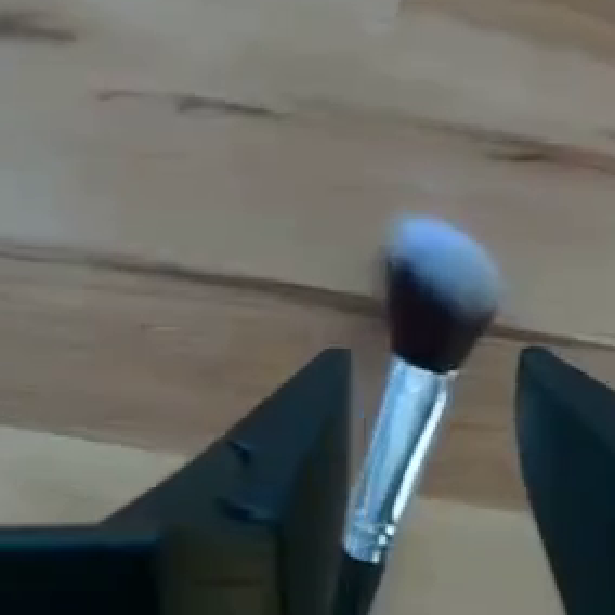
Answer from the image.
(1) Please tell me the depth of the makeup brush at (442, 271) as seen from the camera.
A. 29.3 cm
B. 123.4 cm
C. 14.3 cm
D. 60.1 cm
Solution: C
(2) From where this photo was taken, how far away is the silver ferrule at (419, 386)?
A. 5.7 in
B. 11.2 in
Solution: A
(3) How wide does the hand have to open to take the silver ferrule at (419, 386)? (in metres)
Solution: 0.012 m
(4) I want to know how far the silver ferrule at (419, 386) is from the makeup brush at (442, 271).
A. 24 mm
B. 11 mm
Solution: A
